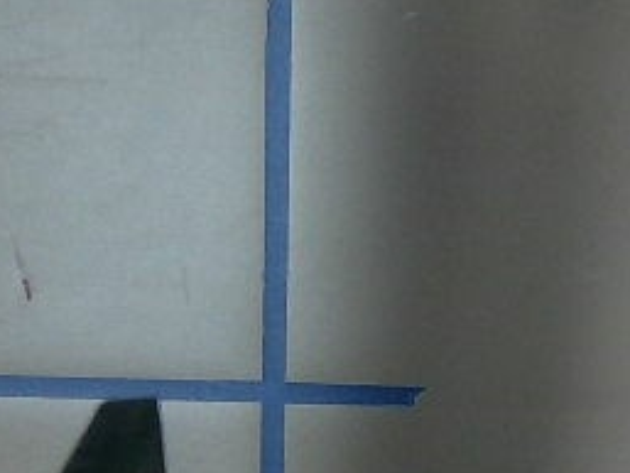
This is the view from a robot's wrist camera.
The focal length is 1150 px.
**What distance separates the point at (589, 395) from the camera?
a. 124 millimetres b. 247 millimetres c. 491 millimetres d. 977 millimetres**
c. 491 millimetres

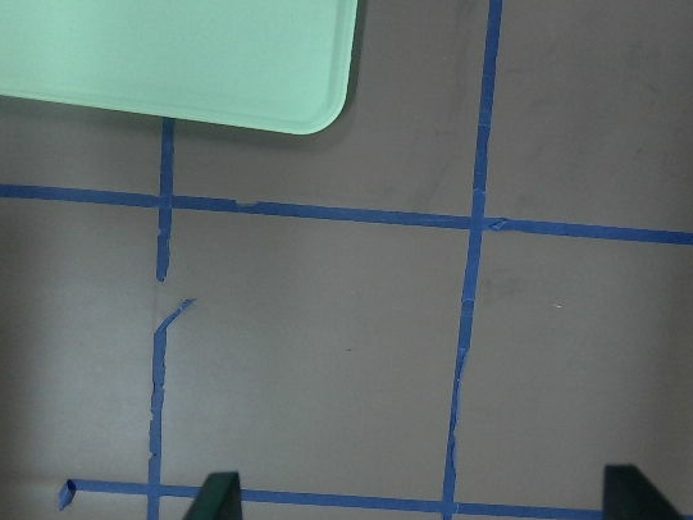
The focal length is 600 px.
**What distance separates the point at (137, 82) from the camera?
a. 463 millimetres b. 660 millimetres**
a. 463 millimetres

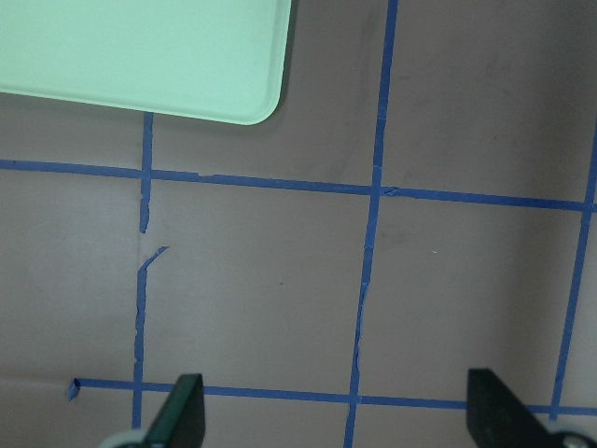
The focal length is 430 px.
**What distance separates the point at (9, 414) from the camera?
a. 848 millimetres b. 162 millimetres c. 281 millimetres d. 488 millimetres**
d. 488 millimetres

